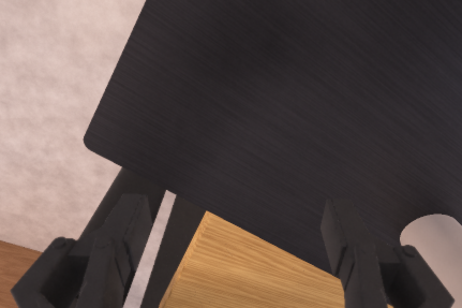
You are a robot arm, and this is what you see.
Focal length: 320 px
Give me the range from the camera to the spot at pixel x=137, y=167. (Unit: millimeters)
=> Around 275 millimetres.
Project the fingertip-to-spot at pixel x=160, y=106 vector onto the approach axis: how long is it, in millimeters?
=> Around 118 millimetres.
does the gripper need to shift left to line up with the spot at pixel x=160, y=106
=> Yes.
